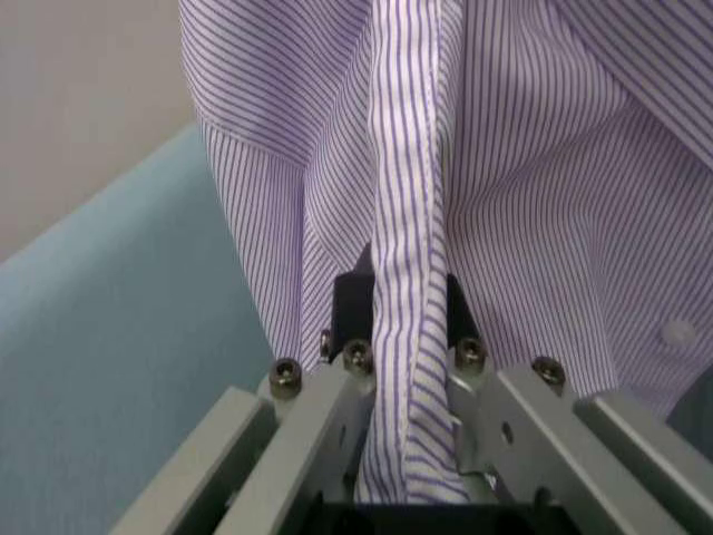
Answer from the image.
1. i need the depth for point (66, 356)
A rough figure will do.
37 cm.
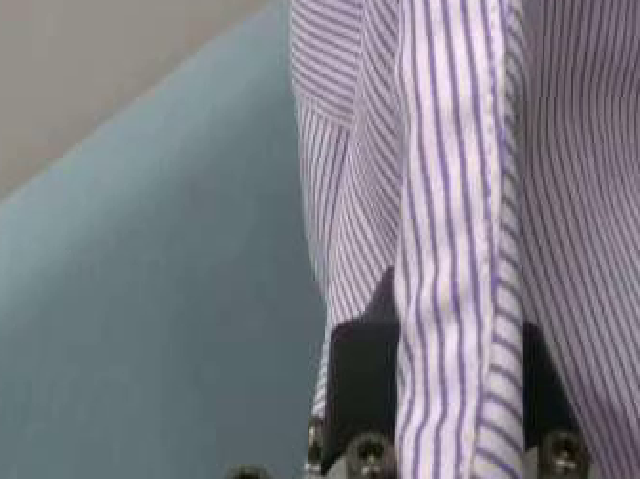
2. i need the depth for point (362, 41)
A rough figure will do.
16 cm.
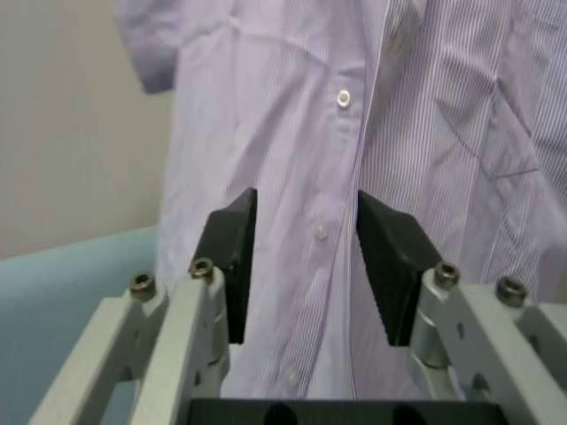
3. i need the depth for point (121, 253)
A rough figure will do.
49 cm.
